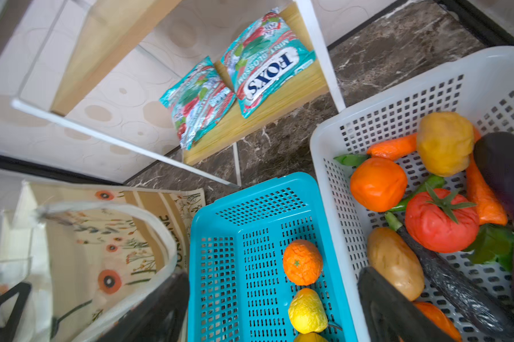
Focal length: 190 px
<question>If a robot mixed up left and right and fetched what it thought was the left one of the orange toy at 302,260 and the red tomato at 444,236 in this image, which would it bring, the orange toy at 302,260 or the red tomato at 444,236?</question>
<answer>the red tomato</answer>
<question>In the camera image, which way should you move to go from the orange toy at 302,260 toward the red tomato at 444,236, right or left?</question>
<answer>right</answer>
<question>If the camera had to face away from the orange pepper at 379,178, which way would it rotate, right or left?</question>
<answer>left</answer>
